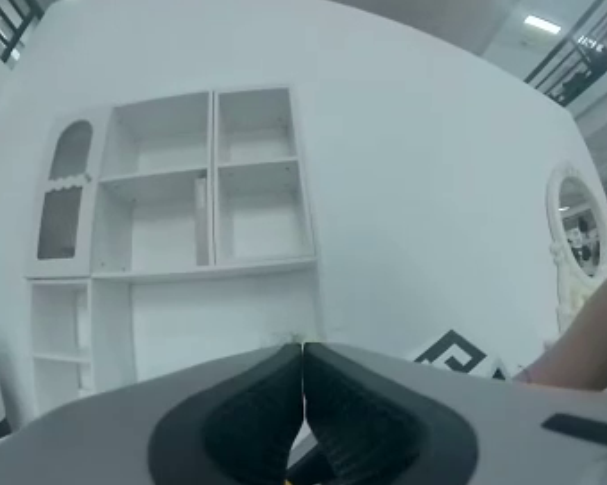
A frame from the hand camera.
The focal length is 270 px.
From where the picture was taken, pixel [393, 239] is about 1063 mm away.
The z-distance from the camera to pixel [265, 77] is 1179 mm.
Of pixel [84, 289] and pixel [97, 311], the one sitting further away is pixel [84, 289].
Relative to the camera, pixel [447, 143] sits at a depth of 1193 mm.
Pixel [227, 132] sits 1021 mm from the camera.
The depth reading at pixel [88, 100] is 1080 mm.
